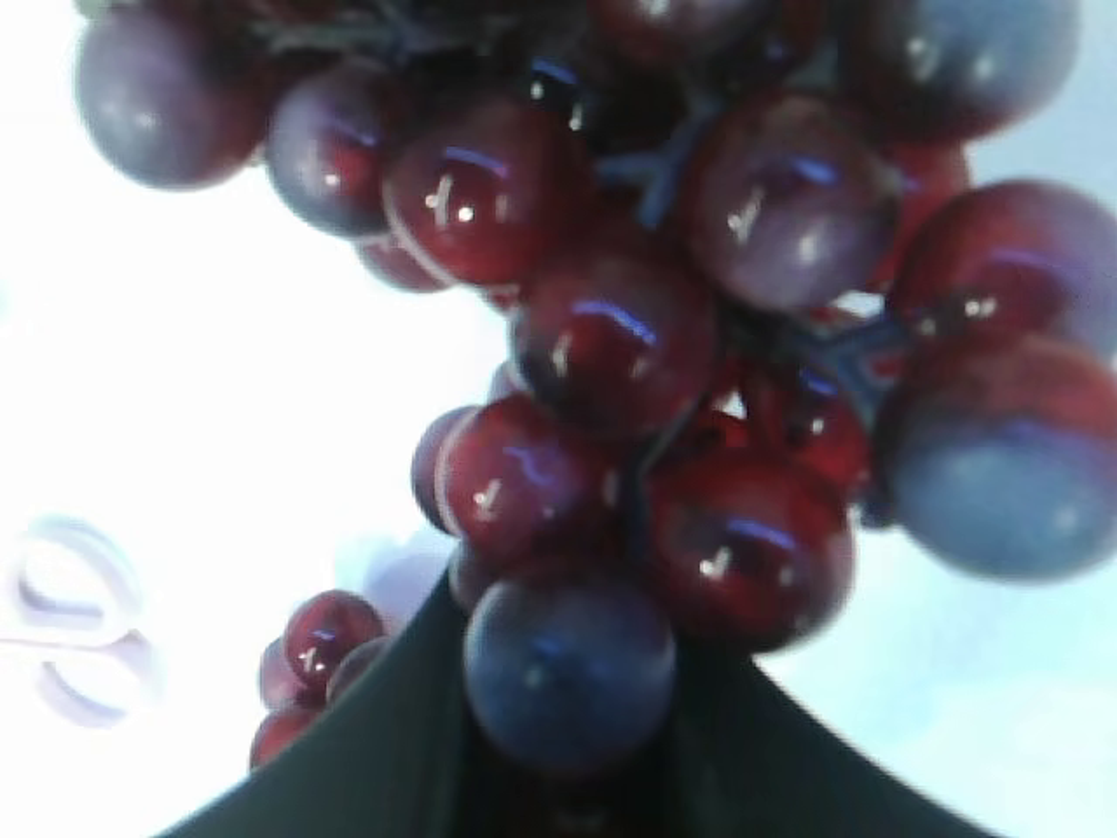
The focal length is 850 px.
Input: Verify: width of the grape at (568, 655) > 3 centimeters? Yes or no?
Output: No
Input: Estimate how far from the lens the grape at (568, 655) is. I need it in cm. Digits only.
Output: 7.1
